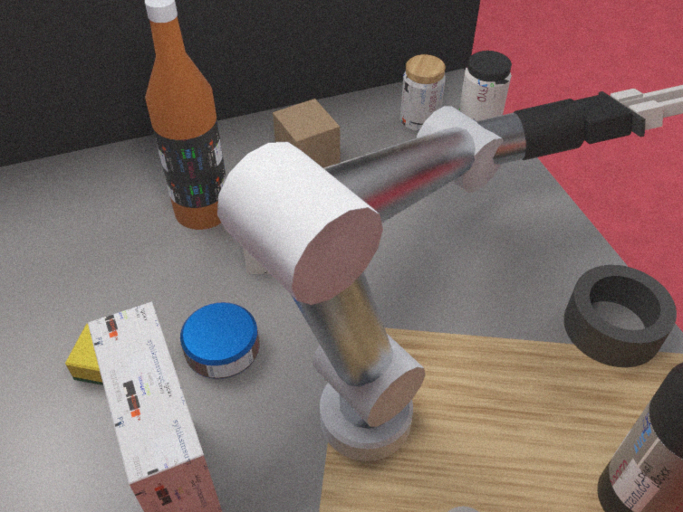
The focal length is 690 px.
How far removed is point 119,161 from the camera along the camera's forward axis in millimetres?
1001

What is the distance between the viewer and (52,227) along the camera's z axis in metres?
0.913

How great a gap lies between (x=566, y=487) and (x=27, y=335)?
0.610 meters

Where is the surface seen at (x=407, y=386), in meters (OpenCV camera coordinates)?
(0.060, 0.120, 0.635)

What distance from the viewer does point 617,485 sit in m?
0.631

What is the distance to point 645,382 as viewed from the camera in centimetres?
76.0

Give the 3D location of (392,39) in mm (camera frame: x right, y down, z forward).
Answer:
(78, -333, 1068)

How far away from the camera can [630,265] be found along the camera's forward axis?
1.835 metres

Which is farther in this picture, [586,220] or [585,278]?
[586,220]

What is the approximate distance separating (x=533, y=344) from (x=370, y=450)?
24.1 cm

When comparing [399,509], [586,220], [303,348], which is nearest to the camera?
[399,509]

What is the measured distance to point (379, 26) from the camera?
1.044 metres

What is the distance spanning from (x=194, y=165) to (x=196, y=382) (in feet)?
0.846

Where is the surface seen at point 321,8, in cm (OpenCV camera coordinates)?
(-2.9, -35.2, 98.8)

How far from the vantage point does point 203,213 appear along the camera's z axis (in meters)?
0.890

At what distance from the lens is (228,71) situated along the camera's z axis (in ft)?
3.309

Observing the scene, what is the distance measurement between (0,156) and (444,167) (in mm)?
668

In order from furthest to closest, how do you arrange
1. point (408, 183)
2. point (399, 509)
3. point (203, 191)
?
point (203, 191), point (399, 509), point (408, 183)

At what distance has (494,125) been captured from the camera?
0.798 m

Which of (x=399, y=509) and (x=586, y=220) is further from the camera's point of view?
(x=586, y=220)

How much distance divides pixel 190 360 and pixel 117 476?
0.136 m

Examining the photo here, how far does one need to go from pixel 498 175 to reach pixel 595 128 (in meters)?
0.205
